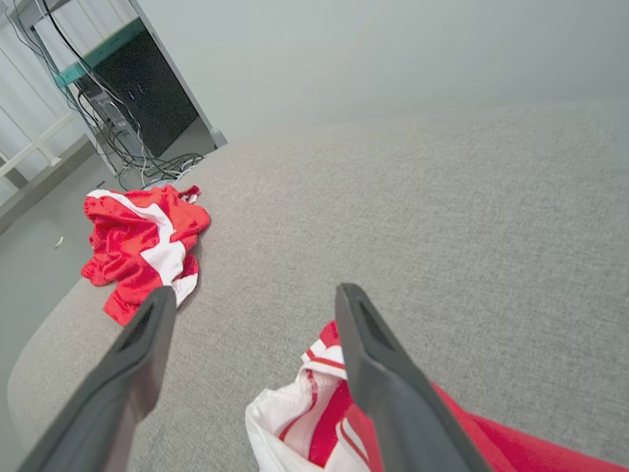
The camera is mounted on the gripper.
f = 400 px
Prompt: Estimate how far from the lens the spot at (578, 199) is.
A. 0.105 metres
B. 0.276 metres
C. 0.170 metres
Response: B

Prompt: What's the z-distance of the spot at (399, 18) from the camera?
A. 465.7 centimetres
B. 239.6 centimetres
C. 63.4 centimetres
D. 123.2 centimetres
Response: C

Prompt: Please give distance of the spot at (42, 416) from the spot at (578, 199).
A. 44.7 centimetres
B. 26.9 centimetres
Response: A

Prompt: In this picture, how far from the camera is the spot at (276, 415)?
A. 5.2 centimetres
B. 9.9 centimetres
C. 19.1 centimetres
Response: C

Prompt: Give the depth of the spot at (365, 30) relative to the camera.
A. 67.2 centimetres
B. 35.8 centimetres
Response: A

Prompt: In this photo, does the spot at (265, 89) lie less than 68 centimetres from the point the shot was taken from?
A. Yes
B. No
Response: B

